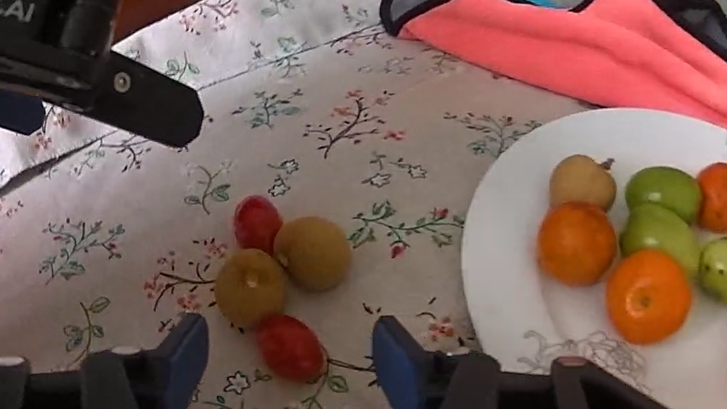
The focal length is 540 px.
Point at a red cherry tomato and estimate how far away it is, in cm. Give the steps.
Pixel: (288, 345)
Edges: (270, 316), (309, 381)
Apparent span = √((309 - 270)² + (381 - 316)²) = 76 px
Physical span ≈ 2.7 cm
Distance from the camera = focal length · physical span / apparent span = 540 · 2.7 / 76 = 19.2 cm
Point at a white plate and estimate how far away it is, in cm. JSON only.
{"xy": [529, 319], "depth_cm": 17.1}
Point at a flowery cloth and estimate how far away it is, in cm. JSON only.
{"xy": [60, 244], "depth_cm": 25.4}
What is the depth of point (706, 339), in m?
0.15
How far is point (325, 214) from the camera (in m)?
0.24
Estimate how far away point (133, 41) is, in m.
0.33
